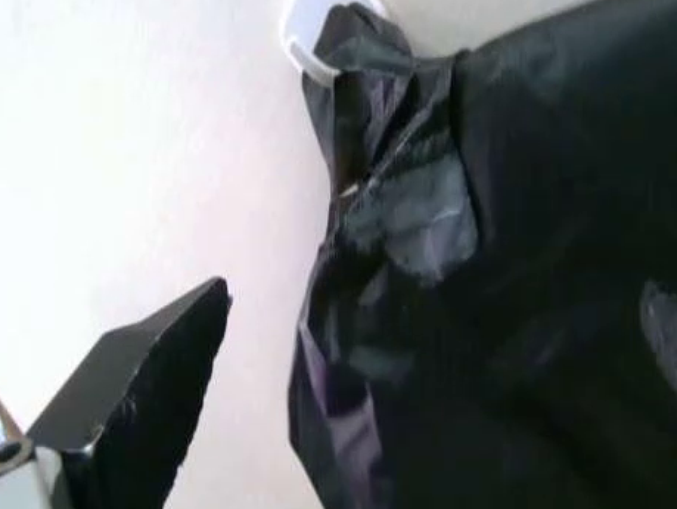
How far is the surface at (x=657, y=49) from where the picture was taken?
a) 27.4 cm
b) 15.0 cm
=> b
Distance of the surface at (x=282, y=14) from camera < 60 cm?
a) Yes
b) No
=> a
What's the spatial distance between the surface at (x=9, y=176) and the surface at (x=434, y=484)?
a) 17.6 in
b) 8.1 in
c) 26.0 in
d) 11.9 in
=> a
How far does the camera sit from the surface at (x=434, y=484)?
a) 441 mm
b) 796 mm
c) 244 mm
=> c
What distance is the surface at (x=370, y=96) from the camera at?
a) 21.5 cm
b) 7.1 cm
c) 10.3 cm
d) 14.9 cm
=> a
